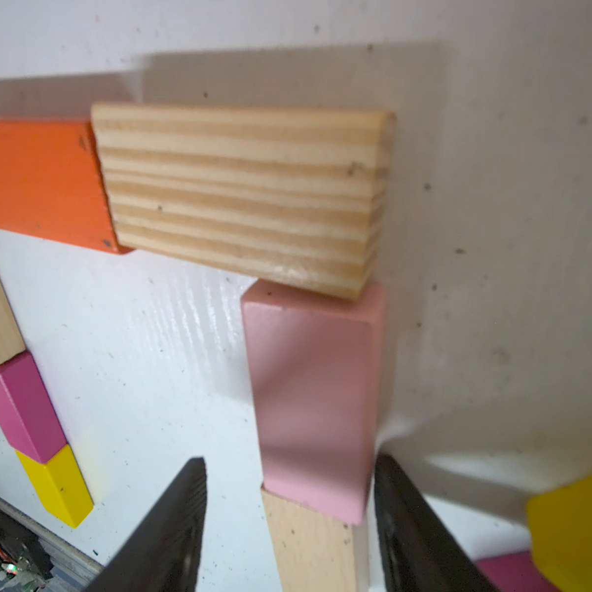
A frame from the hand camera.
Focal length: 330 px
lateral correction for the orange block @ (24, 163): left
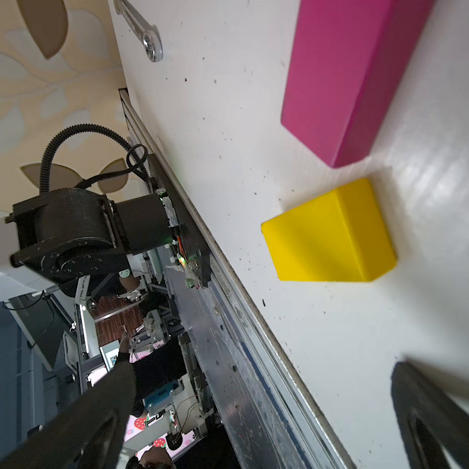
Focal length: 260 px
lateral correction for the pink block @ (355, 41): right
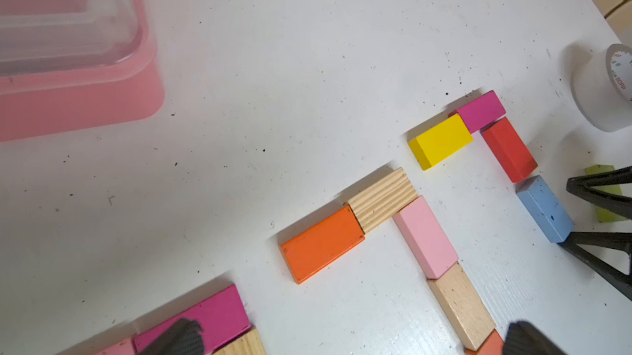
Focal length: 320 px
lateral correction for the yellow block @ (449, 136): right
